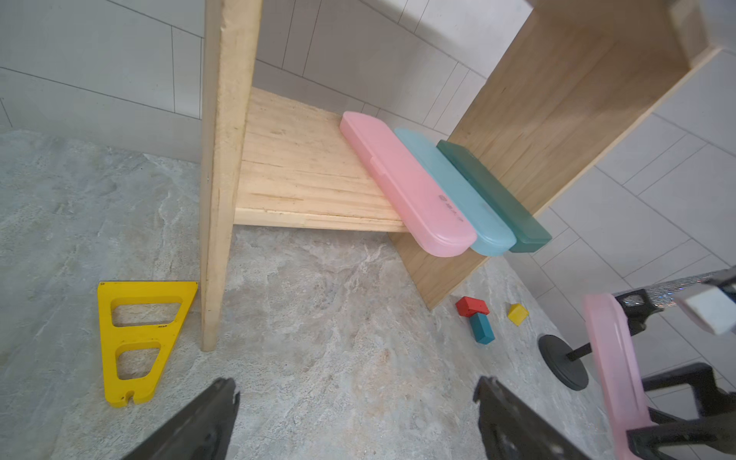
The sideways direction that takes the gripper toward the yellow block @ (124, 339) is left.
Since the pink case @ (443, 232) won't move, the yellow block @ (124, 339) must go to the right in the image to meet it.
